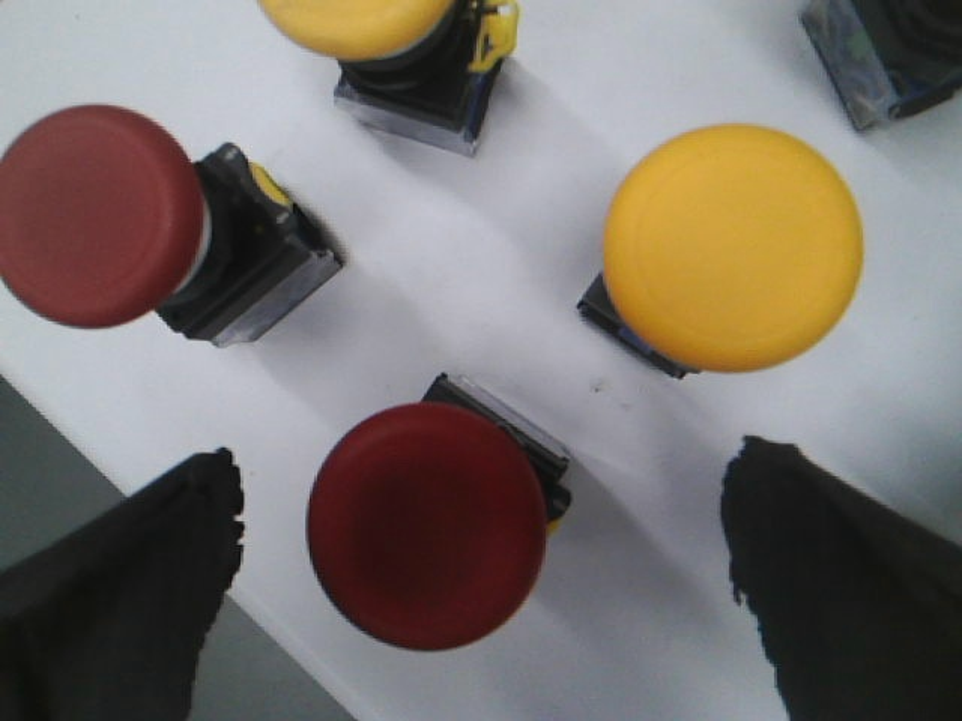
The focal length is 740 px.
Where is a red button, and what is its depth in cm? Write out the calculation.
Location: (429, 521)
Edges: (341, 440), (513, 611)
Size in pixels = √((513 − 341)² + (611 − 440)²) = 243 px
Physical size ≈ 3.7 cm
Depth = focal length × physical size / size in pixels = 740 × 3.7 / 243 = 11.3 cm
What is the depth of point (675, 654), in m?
0.18
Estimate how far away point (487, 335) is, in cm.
18.9
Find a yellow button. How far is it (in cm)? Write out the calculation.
Location: (732, 232)
Edges: (605, 247), (862, 247)
Size in pixels = 862 − 605 = 257 px
Physical size ≈ 3.7 cm
Depth = focal length × physical size / size in pixels = 740 × 3.7 / 257 = 10.7 cm
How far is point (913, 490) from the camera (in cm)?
17.6
